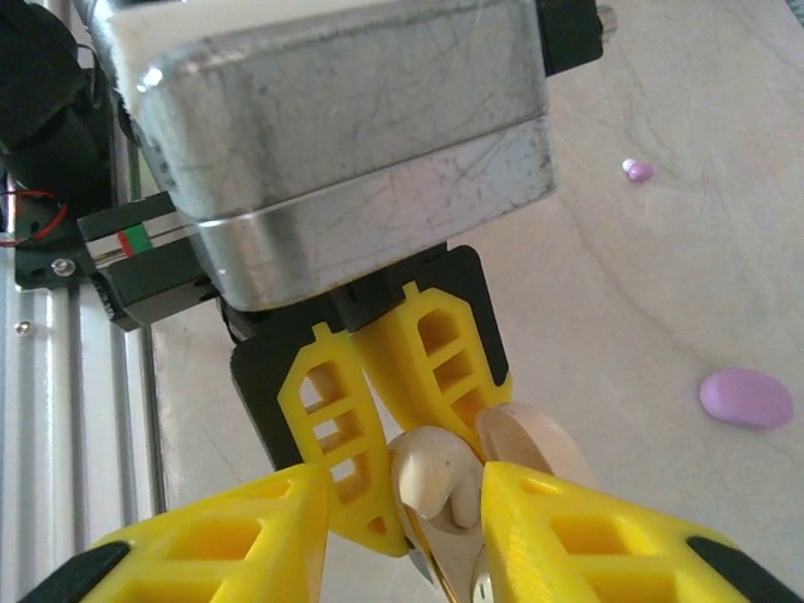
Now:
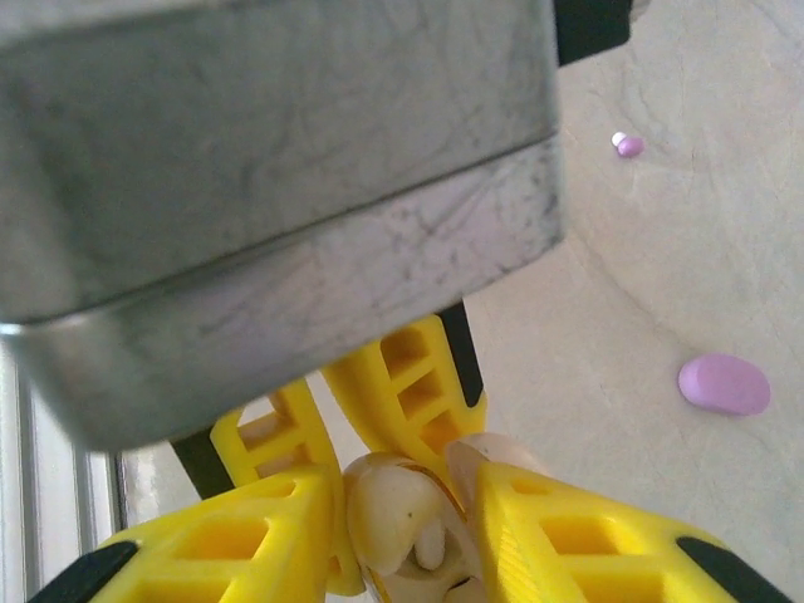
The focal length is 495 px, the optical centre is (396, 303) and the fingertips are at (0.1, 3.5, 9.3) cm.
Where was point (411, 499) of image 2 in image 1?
[448, 450]
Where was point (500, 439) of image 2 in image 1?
[527, 406]
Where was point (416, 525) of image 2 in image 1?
[453, 474]
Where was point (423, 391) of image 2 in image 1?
[456, 372]
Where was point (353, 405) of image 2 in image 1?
[392, 390]
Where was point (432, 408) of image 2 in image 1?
[464, 384]
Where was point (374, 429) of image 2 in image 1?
[411, 409]
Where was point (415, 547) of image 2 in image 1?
[451, 498]
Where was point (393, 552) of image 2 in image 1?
[434, 495]
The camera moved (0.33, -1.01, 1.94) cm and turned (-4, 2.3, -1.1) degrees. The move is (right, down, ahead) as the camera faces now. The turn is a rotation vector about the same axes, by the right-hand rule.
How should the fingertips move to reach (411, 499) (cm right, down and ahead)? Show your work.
Same point in image 1: (448, 450)
Lens distortion: small
Corrected for the turn = (448, 450) rotated by (4, -2.3, 1.1) degrees = (425, 413)
Disparity in y = 413 - 499 = -86 px
Pixels from centre = 413 - 303 = 110 px
Depth = (focal length * move down - pixels from centre * move ahead) / disparity = (495 * (-1.01) - 110 * 1.94) / (-86) = (-499.95 - 213.4) / (-86) = -713.35 / (-86) = 8.3 cm
Right of the camera = (x - centre x) * depth / focal length = (411 - 396) * 8.3 / 495 = 0.3 cm
Down from the camera = (y - centre y) * depth / focal length = (499 - 303) * 8.3 / 495 = 3.3 cm
From the fingertips = (right, down, depth) - fingertips = (0.3, 3.3, 8.3) - (0.1, 3.5, 9.3) = (0.2, -0.2, -1.0) cm
Between the fingers? yes
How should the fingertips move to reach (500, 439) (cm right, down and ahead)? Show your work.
Same point in image 1: (527, 406)
Lens distortion: small
Corrected for the turn = (527, 406) rotated by (4, -2.3, 1.1) degrees = (503, 372)
Disparity in y = 372 - 439 = -67 px
Pixels from centre = 372 - 303 = 69 px
Depth = (focal length * move down - pixels from centre * move ahead) / disparity = (495 * (-1.01) - 69 * 1.94) / (-67) = (-499.95 - 133.86) / (-67) = -633.81 / (-67) = 9.5 cm
Right of the camera = (x - centre x) * depth / focal length = (500 - 396) * 9.5 / 495 = 2.0 cm
Down from the camera = (y - centre y) * depth / focal length = (439 - 303) * 9.5 / 495 = 2.6 cm
From the fingertips = (right, down, depth) - fingertips = (2.0, 2.6, 9.5) - (0.1, 3.5, 9.3) = (1.9, -0.9, 0.2) cm
Between the fingers? maybe
